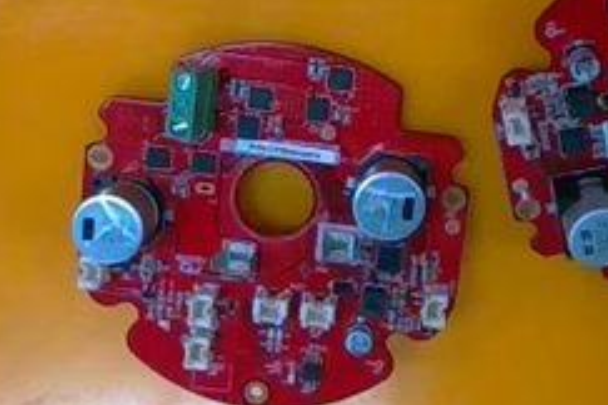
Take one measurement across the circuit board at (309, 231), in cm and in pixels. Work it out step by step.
True span ≈ 8.7 cm
Endpoints: (86, 199), (460, 253)
Span in the image = √((460 − 86)² + (253 − 199)²) = 378 px
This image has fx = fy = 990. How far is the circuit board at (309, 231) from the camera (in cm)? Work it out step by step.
Distance = focal length × true span ÷ span in the image = 990 × 8.7 ÷ 378 = 22.8 cm
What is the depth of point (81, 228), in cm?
21.7
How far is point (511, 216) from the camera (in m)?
0.242
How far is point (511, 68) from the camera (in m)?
0.229
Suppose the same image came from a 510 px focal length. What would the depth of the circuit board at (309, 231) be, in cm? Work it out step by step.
Distance = focal length × true span ÷ span in the image = 510 × 8.7 ÷ 378 = 11.7 cm
